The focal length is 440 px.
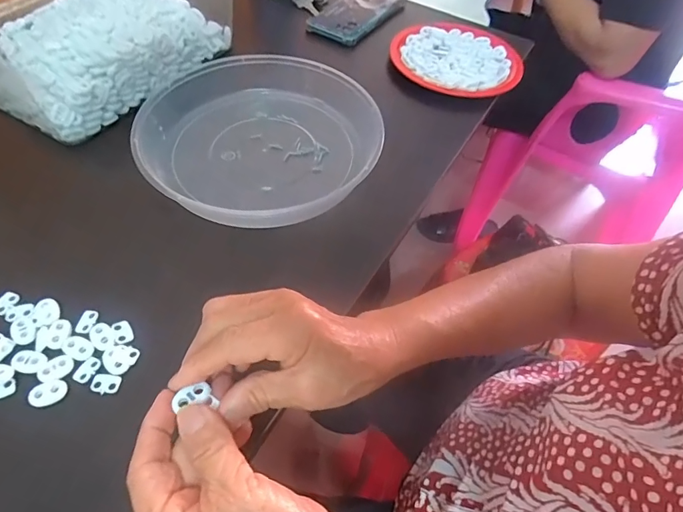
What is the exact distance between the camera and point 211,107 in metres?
0.471

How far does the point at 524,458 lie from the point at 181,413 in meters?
0.211

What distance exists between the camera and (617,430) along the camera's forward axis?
9.08 inches

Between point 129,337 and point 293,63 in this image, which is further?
point 293,63

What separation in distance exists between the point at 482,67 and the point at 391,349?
0.444m

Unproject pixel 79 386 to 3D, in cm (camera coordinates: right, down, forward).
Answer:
(-18.1, 9.0, 30.4)

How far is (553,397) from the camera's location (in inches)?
11.00

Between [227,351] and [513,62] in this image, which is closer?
[227,351]

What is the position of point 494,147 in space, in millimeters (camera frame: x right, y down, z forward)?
(376, -266, 1083)

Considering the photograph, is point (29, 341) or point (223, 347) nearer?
point (223, 347)

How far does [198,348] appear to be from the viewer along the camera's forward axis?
0.253m

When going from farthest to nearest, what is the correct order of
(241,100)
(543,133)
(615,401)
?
(543,133) > (241,100) > (615,401)

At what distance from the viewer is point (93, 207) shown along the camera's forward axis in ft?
1.472

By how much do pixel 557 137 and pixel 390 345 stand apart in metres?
0.862

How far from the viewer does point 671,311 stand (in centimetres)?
25.0

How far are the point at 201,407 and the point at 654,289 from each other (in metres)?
0.269

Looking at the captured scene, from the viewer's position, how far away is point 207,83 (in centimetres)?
47.9

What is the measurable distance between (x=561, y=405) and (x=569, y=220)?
1.264 m

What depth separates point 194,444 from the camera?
0.224 metres

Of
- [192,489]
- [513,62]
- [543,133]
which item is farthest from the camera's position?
[543,133]

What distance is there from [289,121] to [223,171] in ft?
0.329

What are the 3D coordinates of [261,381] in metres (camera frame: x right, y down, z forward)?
(-0.046, 0.072, 0.251)

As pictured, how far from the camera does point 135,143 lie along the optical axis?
1.318 feet
